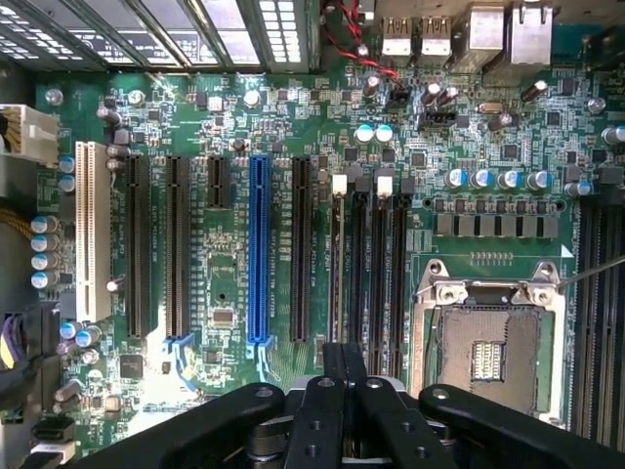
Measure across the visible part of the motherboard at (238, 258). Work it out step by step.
Actual size ≈ 26.4 cm
Opposite edges: (55, 265), (577, 247)
Size in the image = √((577 − 55)² + (265 − 247)²) = 522 px
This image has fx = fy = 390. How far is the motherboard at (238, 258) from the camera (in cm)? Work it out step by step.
Distance = focal length × actual size ÷ size in the image = 390 × 26.4 ÷ 522 = 19.7 cm
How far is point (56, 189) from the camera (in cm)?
19.3
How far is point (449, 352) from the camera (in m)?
0.193
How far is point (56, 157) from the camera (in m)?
0.191
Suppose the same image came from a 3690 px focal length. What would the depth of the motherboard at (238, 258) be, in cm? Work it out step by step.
Distance = focal length × actual size ÷ size in the image = 3690 × 26.4 ÷ 522 = 186.6 cm
